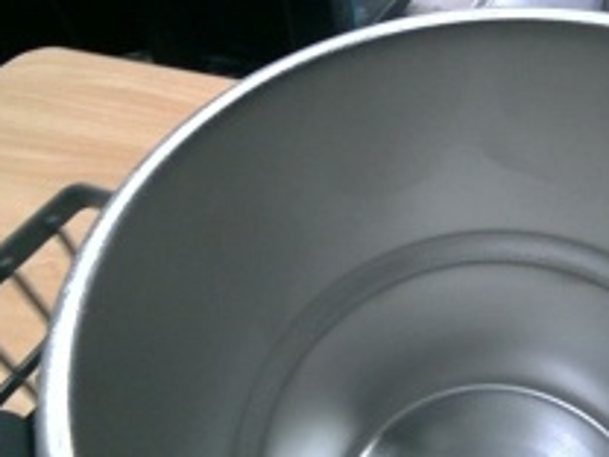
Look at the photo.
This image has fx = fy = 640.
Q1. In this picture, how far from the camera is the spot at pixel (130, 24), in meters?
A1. About 1.51 meters.

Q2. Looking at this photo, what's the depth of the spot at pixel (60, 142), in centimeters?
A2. About 45 centimeters.

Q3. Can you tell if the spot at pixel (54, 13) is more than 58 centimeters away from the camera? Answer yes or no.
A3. Yes.

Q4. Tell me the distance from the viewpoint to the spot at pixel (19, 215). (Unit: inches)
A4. About 16 inches.

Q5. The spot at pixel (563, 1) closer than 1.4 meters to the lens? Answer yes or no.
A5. No.

